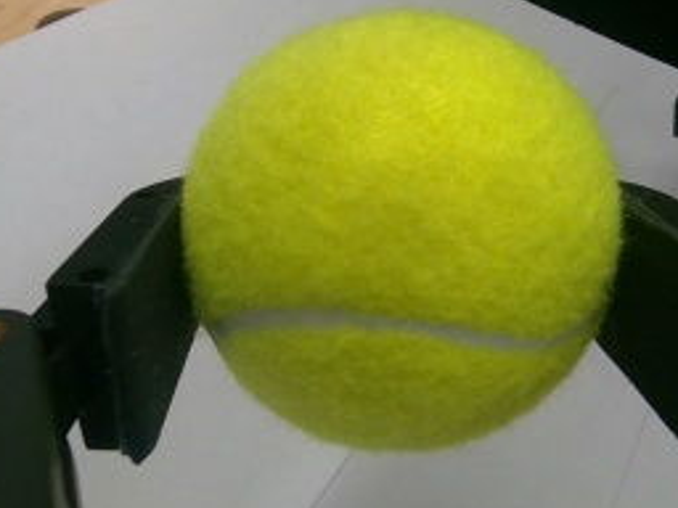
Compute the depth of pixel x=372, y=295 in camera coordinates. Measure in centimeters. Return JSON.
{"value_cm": 7.5}
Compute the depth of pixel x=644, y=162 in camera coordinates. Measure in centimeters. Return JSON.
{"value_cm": 34.7}
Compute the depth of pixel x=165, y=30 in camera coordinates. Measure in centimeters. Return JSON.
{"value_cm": 36.8}
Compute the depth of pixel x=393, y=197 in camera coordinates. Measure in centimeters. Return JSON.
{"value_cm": 7.3}
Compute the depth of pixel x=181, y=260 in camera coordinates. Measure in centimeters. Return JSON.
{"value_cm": 9.7}
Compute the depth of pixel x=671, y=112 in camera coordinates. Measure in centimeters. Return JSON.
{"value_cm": 38.3}
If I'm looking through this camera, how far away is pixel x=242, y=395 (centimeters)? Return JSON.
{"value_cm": 22.2}
